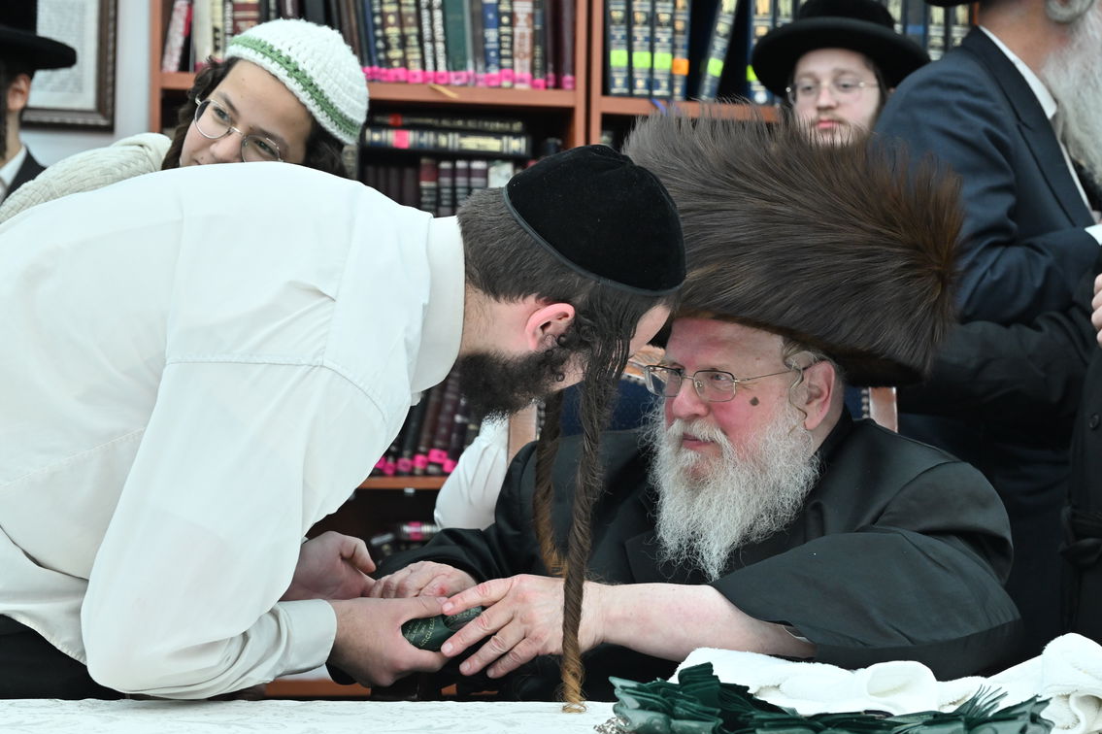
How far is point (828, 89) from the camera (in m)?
3.76
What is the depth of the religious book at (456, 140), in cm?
408.0
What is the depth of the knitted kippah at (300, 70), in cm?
273.0
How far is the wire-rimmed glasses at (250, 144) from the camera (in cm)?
270.0
